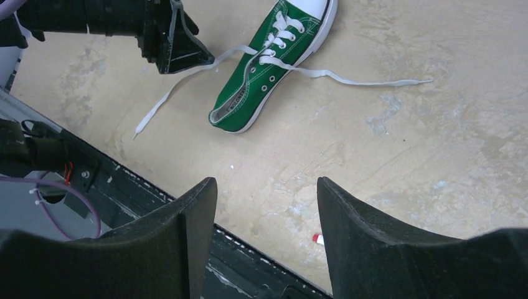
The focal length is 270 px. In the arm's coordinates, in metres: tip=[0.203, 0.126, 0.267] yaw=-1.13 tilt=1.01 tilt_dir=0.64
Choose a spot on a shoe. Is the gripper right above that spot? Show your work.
Shoe: pixel (292, 32)
Spot straight below the gripper: (321, 177)
Gap right in the picture ≈ -0.030 m
Gap up in the picture ≈ 0.195 m
Picture right, in the arm's axes = (cos(yaw), sin(yaw)) = (cos(-1.13), sin(-1.13)) = (0.427, -0.904)
Picture up, in the arm's axes = (-sin(yaw), cos(yaw)) = (0.904, 0.427)
Move = gap right * picture right + gap up * picture up = -0.030 * (0.427, -0.904) + 0.195 * (0.904, 0.427) = (0.163, 0.110) m
New position = tip + move = (0.203, 0.126) + (0.163, 0.110) = (0.366, 0.236) m
Distance to move = sqrt(0.163^2 + 0.110^2) = 0.197 m
Lined up (within 0.02 m)? 0.197 >= 0.02, so no
